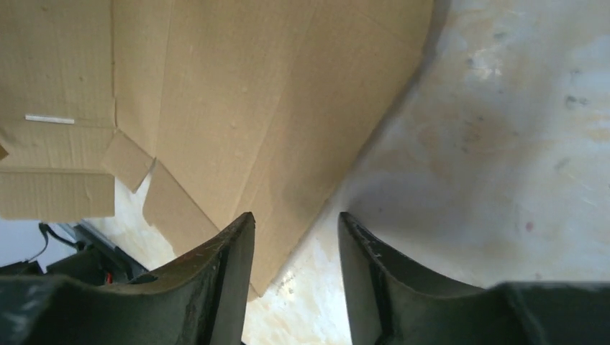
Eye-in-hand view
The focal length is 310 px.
* **the spot at pixel (206,231) camera depth (centimeters):** 24.6
* **the spot at pixel (567,144) z distance from camera (centimeters):** 8.9
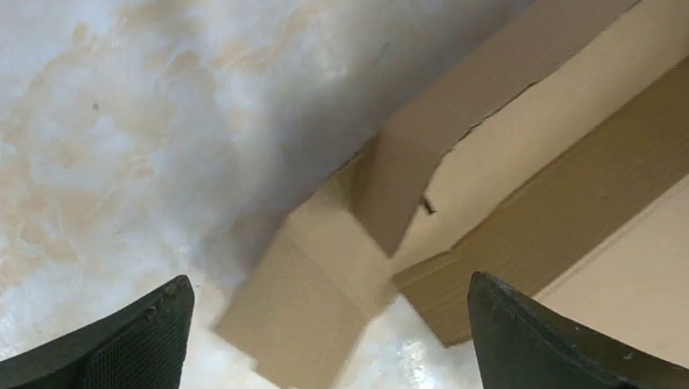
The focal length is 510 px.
* **the spot at pixel (542,223) camera depth (centimeters):** 24.8
* **the spot at pixel (440,232) z distance from camera (centimeters):** 25.3
